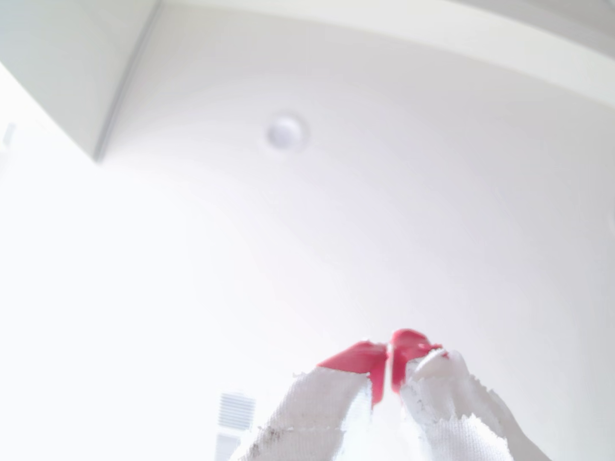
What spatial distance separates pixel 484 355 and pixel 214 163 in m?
0.612

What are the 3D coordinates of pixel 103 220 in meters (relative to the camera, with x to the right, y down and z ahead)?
(-0.398, -0.020, 0.950)

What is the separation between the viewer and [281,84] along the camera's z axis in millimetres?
982

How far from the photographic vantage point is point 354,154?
96.4 cm

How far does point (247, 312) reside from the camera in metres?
0.926

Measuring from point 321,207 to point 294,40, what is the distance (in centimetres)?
34.5

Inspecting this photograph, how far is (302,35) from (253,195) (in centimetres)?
34.3

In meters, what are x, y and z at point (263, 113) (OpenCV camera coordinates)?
(-0.084, -0.222, 0.975)

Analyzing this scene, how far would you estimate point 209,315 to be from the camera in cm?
92.6

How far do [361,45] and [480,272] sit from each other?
1.646 feet

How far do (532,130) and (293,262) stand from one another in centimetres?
54.4

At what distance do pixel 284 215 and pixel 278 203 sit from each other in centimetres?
2.5

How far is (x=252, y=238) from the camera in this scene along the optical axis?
944mm

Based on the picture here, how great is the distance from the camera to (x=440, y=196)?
95.2 centimetres

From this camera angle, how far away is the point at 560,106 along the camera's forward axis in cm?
98.0

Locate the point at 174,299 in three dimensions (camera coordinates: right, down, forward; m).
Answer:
(-0.245, 0.126, 0.931)

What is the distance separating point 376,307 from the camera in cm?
92.4

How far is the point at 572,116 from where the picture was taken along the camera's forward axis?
977 millimetres
